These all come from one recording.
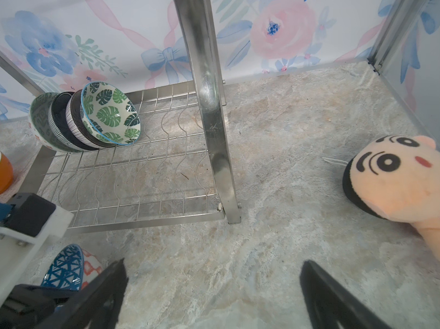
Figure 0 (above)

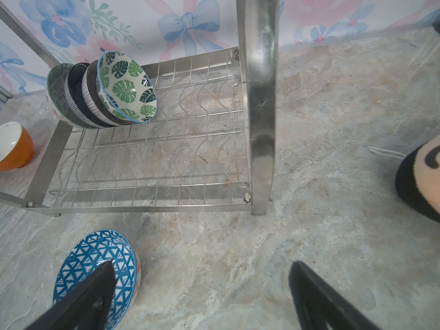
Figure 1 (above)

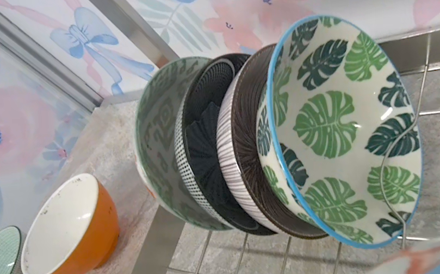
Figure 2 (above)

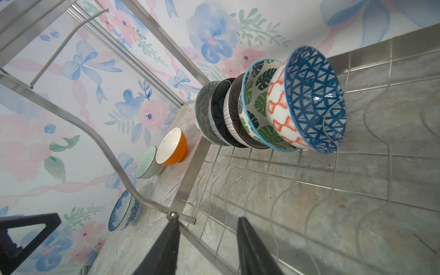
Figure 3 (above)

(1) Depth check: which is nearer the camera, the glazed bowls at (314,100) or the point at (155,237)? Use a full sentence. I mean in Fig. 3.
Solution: Between the glazed bowls at (314,100) and the point at (155,237), the lens is nearest to the glazed bowls at (314,100).
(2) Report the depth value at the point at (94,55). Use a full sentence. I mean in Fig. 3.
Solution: Along the camera's viewing axis, the point at (94,55) is 0.59 metres out.
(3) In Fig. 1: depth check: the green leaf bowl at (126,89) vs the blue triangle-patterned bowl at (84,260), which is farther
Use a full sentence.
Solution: Of the green leaf bowl at (126,89) and the blue triangle-patterned bowl at (84,260), the one sitting further away is the green leaf bowl.
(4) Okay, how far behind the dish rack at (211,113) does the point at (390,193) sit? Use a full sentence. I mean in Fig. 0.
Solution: The depth of the point at (390,193) exceeds that of the dish rack at (211,113) by 0.05 metres.
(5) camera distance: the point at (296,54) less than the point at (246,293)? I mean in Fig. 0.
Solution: no
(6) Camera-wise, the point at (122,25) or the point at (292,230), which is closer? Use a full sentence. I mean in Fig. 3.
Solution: Comparing the point at (122,25) and the point at (292,230), the smaller distance from the camera belongs to the point at (292,230).
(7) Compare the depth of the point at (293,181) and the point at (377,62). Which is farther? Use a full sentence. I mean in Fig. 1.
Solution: When the point at (293,181) and the point at (377,62) are compared by camera distance, the farther is the point at (377,62).
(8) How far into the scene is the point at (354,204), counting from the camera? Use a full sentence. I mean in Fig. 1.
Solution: From the lens, the point at (354,204) is about 0.27 metres away.
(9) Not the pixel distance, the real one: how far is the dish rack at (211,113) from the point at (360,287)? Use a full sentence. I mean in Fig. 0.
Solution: The distance of the dish rack at (211,113) from the point at (360,287) is about 0.28 metres.
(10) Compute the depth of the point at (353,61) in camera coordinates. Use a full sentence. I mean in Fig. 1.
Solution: The range from the camera to the point at (353,61) is 0.38 metres.
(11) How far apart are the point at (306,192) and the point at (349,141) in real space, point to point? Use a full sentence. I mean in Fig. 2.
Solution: The straight-line distance between the point at (306,192) and the point at (349,141) is 0.06 metres.
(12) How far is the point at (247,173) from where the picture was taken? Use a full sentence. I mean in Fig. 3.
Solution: The camera is separated from the point at (247,173) by 0.29 metres.
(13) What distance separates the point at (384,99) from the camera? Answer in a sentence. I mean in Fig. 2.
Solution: The camera's distance to the point at (384,99) comes out to 0.23 metres.
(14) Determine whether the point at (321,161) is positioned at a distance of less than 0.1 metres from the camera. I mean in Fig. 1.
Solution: no
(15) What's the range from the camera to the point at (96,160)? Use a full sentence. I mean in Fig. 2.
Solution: As far as I can tell, the point at (96,160) is 0.59 metres from the camera.
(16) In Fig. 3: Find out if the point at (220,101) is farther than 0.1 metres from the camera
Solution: yes
